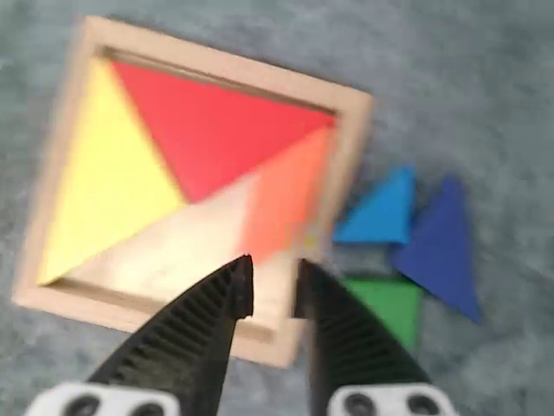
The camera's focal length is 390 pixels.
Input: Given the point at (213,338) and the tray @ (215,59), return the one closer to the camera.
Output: point at (213,338)
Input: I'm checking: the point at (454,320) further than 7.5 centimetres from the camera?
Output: Yep
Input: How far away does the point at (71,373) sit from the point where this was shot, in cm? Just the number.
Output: 17.4
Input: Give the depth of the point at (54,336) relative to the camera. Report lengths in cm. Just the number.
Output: 17.3
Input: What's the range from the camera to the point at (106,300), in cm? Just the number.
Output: 16.4
